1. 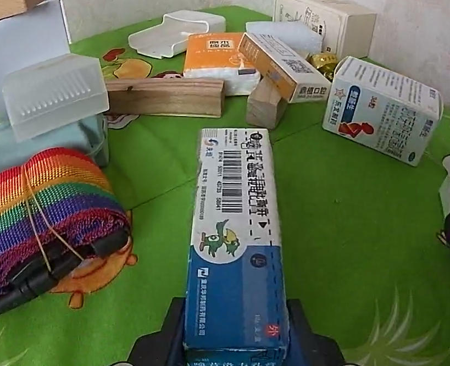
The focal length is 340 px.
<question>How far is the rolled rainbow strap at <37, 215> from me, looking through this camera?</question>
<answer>0.117 metres</answer>
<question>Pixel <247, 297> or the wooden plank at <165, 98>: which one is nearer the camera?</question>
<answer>Pixel <247, 297></answer>
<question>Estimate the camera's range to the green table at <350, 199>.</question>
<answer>0.170 metres</answer>
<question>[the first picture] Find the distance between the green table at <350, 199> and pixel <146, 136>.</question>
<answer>0.126 metres</answer>
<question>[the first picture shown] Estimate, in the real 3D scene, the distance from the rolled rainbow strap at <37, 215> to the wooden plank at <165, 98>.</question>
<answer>0.123 metres</answer>
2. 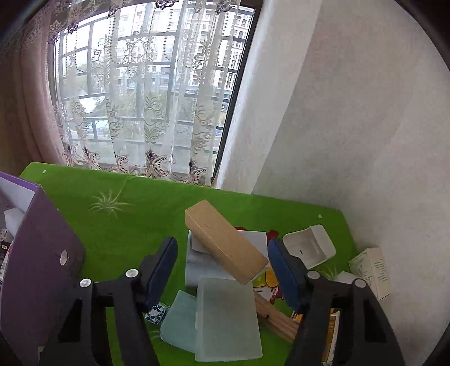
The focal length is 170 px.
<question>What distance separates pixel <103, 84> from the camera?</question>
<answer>0.418 metres</answer>
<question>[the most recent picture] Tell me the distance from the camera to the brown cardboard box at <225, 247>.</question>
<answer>0.106 metres</answer>
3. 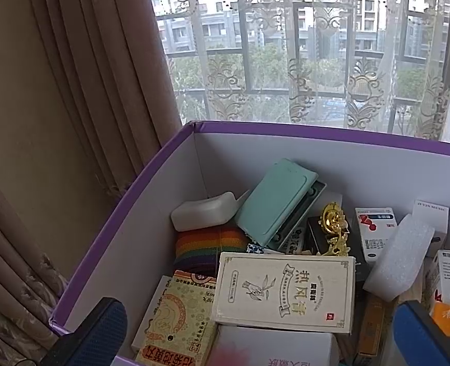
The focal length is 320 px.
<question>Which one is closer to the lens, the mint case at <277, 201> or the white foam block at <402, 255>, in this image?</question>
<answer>The white foam block</answer>
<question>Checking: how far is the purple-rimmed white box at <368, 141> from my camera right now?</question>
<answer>0.274 metres</answer>
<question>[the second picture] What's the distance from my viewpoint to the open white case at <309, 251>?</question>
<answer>0.232 metres</answer>
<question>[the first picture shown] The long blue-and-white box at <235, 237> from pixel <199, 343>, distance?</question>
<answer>0.041 metres</answer>
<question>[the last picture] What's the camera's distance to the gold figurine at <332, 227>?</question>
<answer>0.270 metres</answer>
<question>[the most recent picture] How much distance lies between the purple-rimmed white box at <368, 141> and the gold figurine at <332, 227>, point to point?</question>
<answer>0.087 metres</answer>
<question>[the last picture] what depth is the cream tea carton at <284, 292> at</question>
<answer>0.198 metres</answer>
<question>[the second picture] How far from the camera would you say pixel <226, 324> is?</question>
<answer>0.113 metres</answer>
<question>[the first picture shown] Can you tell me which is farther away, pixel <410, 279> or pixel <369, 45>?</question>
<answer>Pixel <369, 45></answer>
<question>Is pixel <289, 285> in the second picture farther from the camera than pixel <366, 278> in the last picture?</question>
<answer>No</answer>
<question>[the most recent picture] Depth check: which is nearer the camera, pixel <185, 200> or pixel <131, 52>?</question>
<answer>Pixel <185, 200></answer>
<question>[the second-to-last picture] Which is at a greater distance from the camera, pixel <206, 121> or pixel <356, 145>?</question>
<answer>Pixel <206, 121></answer>
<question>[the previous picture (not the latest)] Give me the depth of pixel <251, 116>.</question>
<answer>0.381 metres</answer>
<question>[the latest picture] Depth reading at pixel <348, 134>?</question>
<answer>0.281 metres</answer>
